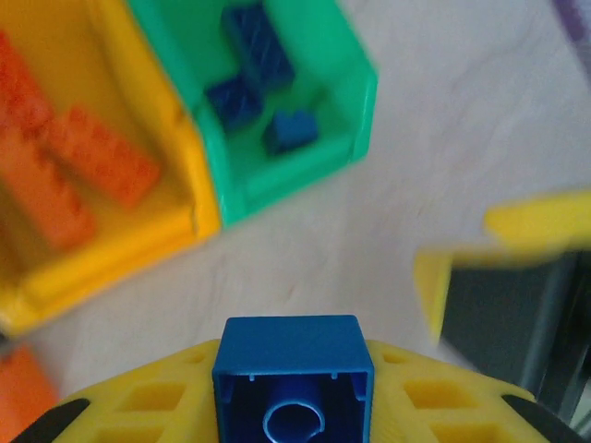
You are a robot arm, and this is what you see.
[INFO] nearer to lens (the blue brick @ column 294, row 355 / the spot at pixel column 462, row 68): The blue brick @ column 294, row 355
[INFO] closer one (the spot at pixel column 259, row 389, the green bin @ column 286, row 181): The spot at pixel column 259, row 389
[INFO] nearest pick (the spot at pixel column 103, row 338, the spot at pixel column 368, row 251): The spot at pixel column 103, row 338
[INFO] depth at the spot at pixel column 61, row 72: 0.23 m
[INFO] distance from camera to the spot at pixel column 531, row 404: 0.06 m
